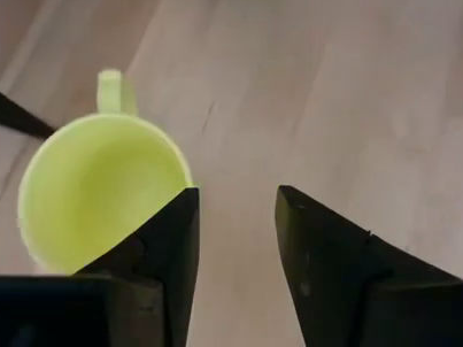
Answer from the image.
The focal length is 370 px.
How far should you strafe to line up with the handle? 5.5 cm left
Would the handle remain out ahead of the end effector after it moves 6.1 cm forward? yes
